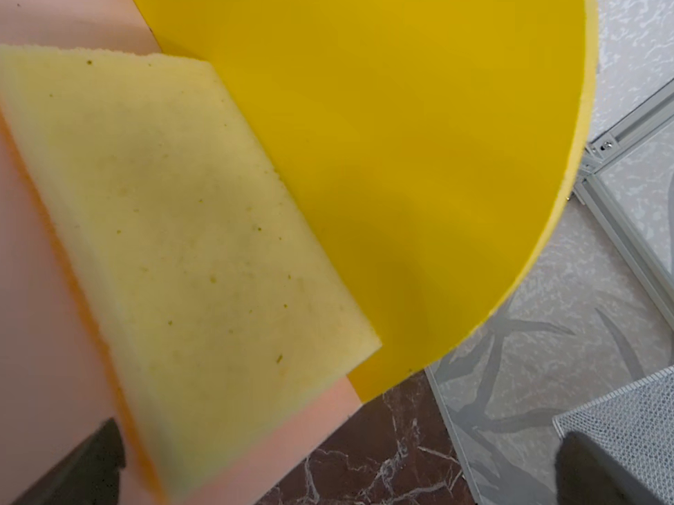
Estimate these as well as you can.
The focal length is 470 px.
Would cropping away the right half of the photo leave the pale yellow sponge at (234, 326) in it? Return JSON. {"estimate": "yes"}
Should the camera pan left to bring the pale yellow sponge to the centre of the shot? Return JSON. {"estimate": "yes"}
